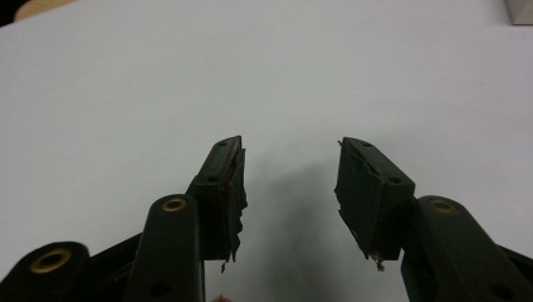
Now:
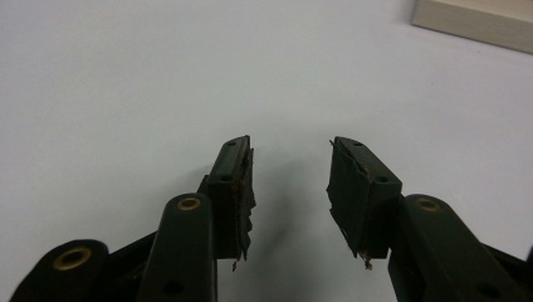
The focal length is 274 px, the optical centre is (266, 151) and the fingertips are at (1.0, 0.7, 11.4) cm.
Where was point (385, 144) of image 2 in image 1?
[427, 151]
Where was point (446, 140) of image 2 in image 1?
[501, 143]
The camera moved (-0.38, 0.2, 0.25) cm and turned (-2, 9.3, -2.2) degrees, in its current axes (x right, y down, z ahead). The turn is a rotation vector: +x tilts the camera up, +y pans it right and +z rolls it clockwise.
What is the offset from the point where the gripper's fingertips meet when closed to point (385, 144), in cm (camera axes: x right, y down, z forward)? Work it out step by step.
Same point in image 1: (427, 151)
Lens distortion: small, but the parallax is too slight for a reliable depth
Estimated depth ≈ 14.4 cm
Right of the camera = (x - centre x) × depth / focal length = (385 - 266) × 14.4 / 274 = 6.3 cm
Down from the camera = (y - centre y) × depth / focal length = (144 - 151) × 14.4 / 274 = -0.4 cm
From the fingertips = (right, down, depth) - fingertips = (6.3, -0.4, 14.4) - (1.0, 0.7, 11.4) = (5.3, -1.1, 3.0) cm
Between the fingers? no
